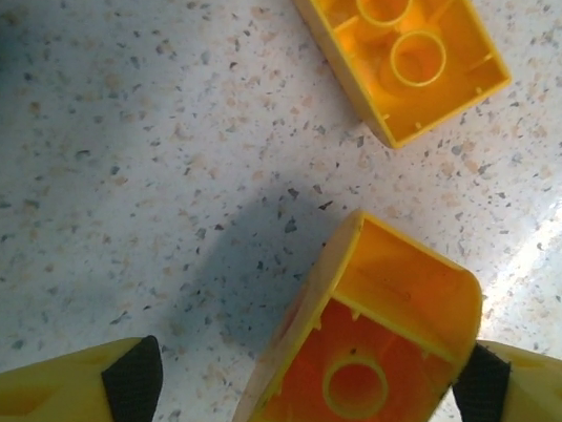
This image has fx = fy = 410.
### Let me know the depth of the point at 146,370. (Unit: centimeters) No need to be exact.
9 centimeters

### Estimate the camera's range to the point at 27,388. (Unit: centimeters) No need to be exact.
7 centimeters

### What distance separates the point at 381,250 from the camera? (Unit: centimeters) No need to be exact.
10 centimeters

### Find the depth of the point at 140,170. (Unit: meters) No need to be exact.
0.12 meters

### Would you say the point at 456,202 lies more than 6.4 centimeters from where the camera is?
Yes

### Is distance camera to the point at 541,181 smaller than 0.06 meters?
No

